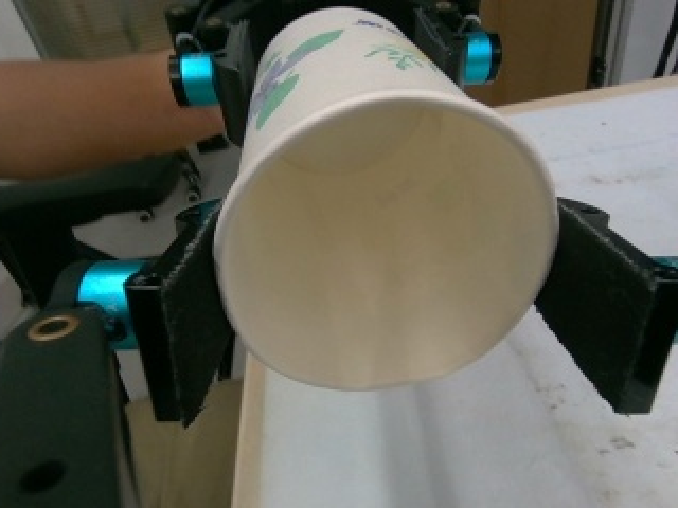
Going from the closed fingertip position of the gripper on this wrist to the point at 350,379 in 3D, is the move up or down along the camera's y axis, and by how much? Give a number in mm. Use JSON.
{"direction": "down", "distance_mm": 20}

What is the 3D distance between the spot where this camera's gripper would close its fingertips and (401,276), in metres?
0.006

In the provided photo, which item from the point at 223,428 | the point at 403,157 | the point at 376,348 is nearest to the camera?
the point at 376,348

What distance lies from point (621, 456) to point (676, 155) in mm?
323

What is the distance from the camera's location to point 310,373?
0.095m

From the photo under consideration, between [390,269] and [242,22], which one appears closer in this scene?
[390,269]

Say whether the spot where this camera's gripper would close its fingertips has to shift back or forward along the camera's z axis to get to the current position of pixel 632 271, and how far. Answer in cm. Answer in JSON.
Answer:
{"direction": "back", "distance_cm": 4.5}

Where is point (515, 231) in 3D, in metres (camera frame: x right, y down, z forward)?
(0.035, -0.004, 0.091)

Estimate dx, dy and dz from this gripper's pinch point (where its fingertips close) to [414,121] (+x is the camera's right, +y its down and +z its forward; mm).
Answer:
(10, -44, 17)

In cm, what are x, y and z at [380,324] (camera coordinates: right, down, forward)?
(1.0, 1.6, 10.7)

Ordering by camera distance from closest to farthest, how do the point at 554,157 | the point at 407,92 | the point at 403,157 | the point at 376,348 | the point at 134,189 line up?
the point at 407,92, the point at 376,348, the point at 403,157, the point at 134,189, the point at 554,157

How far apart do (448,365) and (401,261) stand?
3.1 cm

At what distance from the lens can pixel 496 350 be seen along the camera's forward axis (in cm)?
25.3

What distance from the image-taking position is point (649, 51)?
1826mm

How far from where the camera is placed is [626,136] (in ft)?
1.464

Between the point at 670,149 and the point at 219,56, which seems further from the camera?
the point at 670,149

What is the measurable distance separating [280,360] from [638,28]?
2.250 metres

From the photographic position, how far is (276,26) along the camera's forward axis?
17.1 centimetres

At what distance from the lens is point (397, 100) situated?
0.211ft

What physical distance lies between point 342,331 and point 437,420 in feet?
0.472

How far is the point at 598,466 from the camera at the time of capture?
0.192 m

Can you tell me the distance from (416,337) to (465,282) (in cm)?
1.7

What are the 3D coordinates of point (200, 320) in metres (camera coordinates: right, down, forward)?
(-0.023, 0.011, 0.077)

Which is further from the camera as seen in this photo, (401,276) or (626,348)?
(401,276)

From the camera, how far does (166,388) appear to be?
0.233 feet

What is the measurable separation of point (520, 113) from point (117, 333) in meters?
0.558

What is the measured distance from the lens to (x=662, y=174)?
1.236 ft
